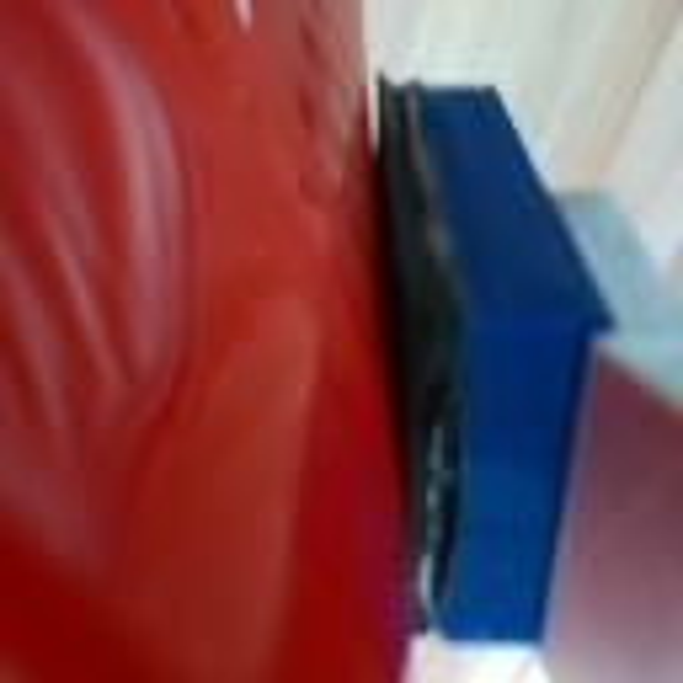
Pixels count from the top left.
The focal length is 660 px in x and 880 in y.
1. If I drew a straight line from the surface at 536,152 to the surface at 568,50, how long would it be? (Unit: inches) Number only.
1.7
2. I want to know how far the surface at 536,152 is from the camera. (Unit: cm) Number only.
37.8
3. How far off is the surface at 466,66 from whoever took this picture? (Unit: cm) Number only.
35.4
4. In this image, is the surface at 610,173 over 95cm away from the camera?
no
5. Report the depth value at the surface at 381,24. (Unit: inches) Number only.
13.5
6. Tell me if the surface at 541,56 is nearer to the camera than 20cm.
no
